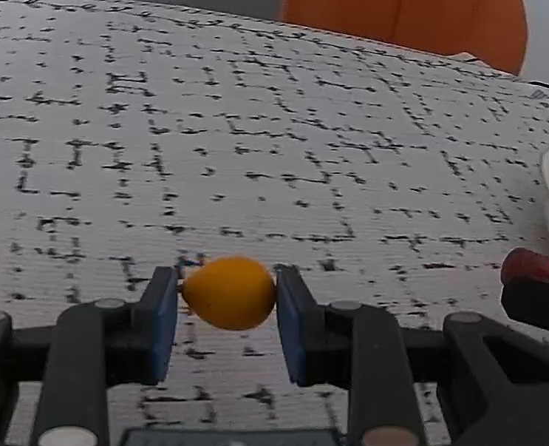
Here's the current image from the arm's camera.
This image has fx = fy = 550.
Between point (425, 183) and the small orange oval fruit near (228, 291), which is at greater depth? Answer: point (425, 183)
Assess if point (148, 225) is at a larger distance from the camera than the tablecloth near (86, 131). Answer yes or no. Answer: no
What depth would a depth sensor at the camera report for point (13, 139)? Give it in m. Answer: ~0.251 m
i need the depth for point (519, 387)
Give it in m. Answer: ~0.072 m
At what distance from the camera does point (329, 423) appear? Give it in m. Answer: ~0.193 m
